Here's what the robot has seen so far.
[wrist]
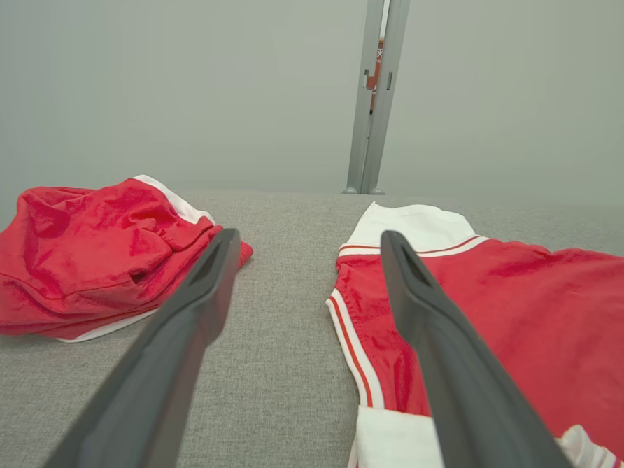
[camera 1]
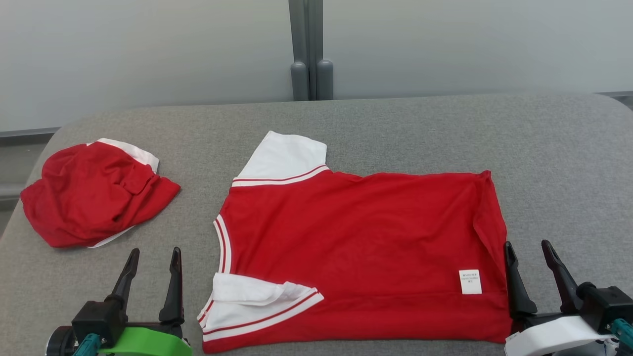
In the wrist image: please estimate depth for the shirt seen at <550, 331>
Approx. 0.270 meters
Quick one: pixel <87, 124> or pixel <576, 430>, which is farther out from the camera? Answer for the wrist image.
Pixel <87, 124>
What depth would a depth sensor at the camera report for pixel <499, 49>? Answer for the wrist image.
Approx. 0.679 meters
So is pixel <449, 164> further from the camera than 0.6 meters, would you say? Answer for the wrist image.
Yes
